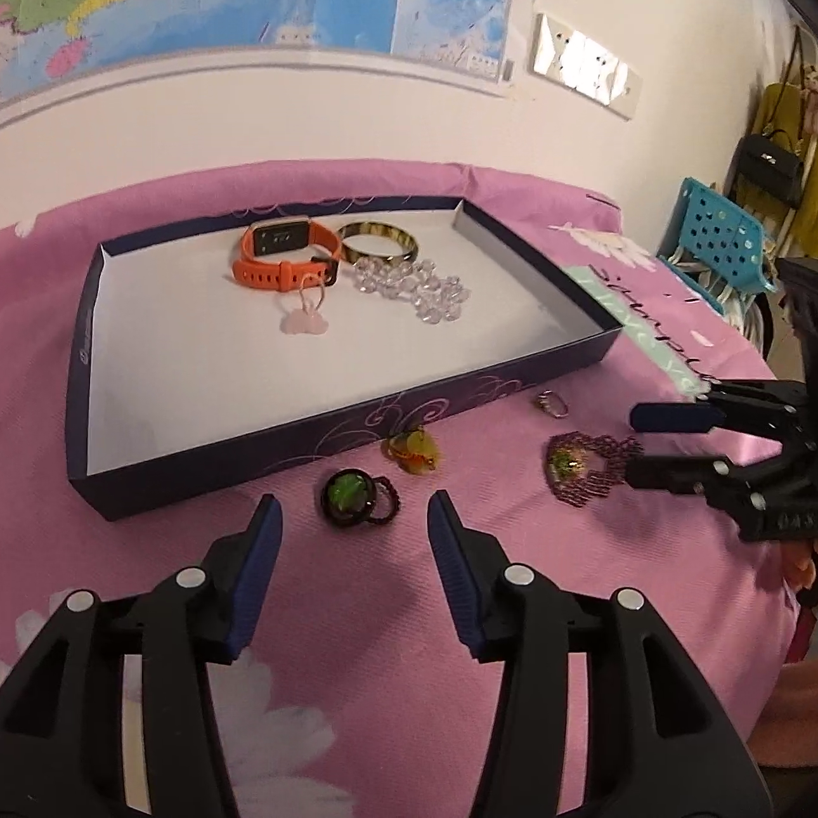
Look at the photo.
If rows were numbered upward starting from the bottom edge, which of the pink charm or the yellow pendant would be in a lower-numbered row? The yellow pendant
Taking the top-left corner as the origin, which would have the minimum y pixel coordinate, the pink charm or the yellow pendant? The pink charm
